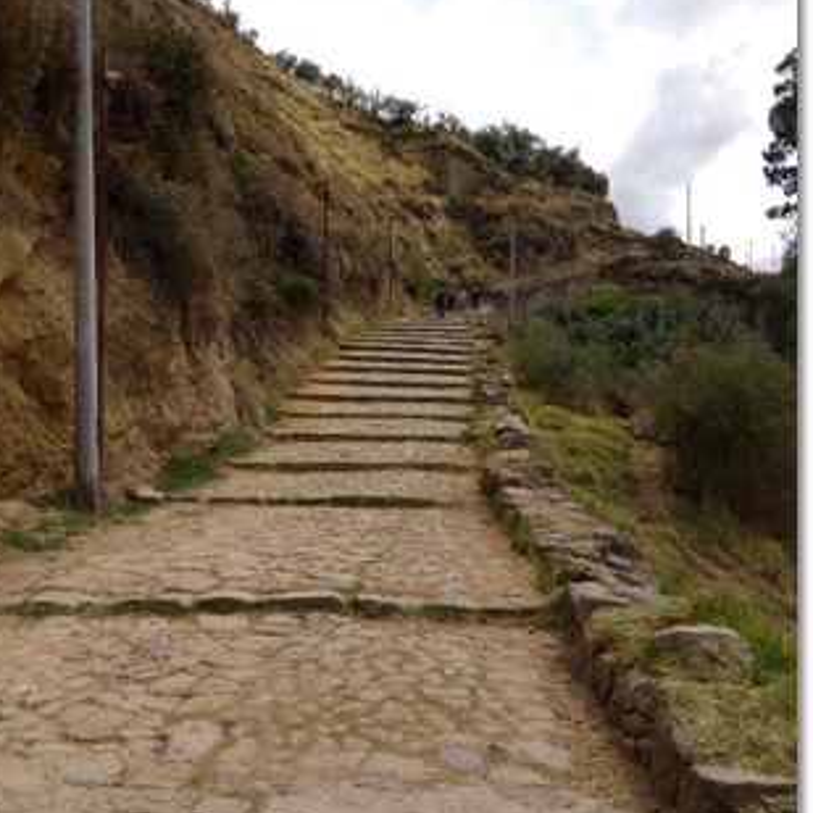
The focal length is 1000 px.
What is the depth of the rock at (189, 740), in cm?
396.3
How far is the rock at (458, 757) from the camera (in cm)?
380.7
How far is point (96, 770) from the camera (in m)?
3.680
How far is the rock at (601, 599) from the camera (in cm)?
539.5
